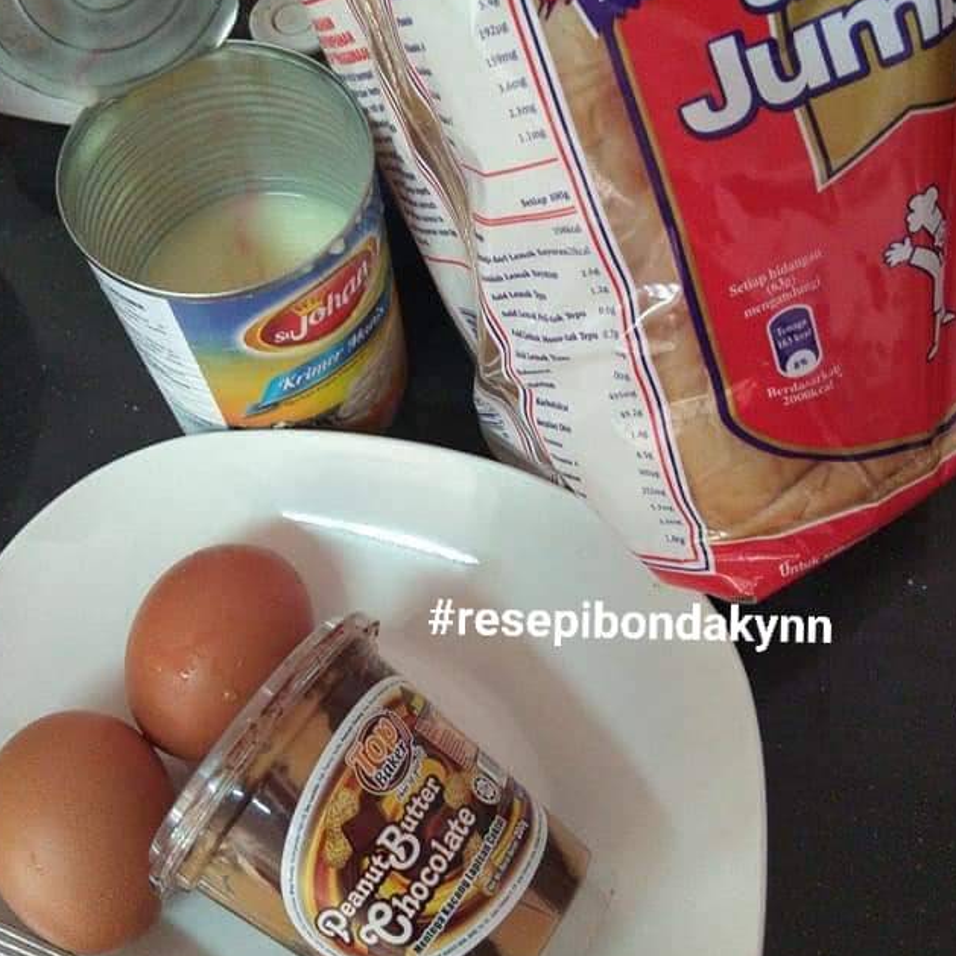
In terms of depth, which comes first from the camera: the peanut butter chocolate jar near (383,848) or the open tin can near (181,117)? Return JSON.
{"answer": "peanut butter chocolate jar"}
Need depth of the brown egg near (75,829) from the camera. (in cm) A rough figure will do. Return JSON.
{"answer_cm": 40}
